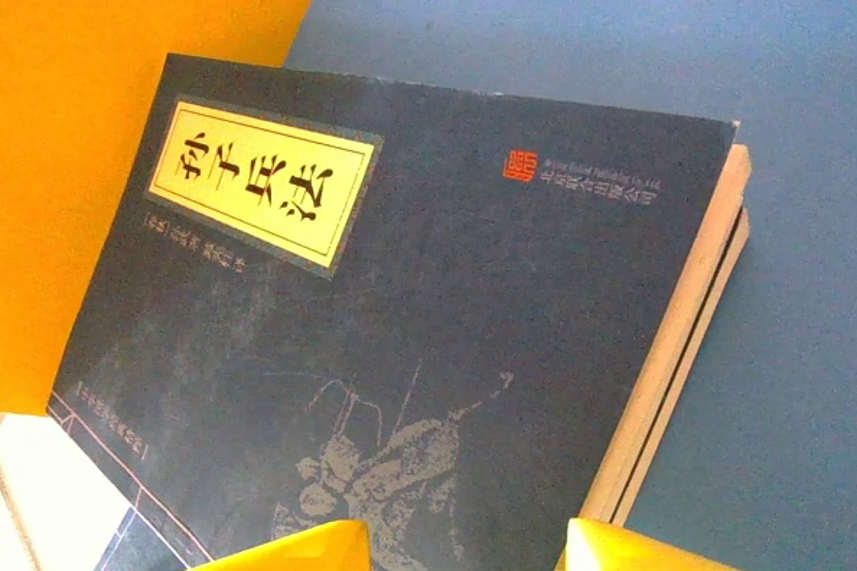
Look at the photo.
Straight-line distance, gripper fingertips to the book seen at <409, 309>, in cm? Approximately 4.8 centimeters
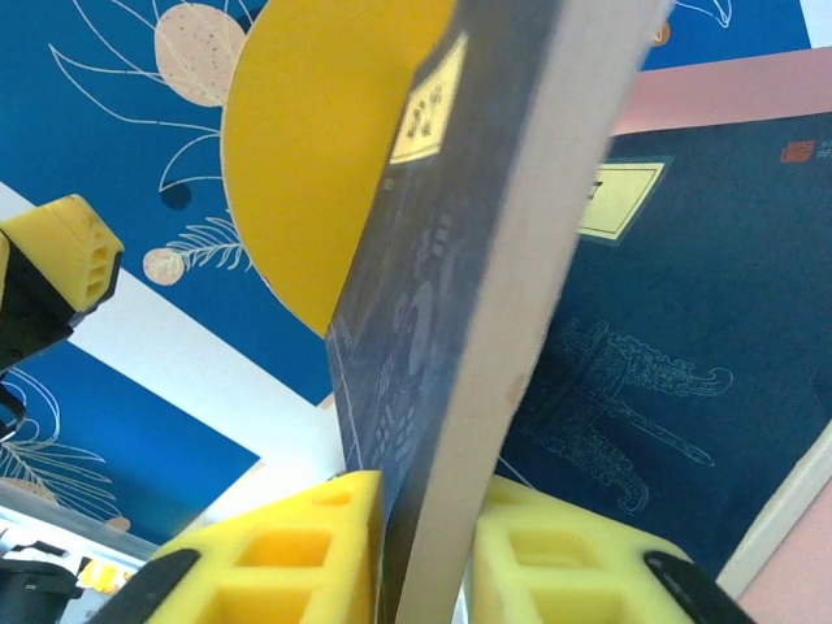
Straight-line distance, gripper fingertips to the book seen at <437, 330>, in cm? Approximately 3.5 centimeters
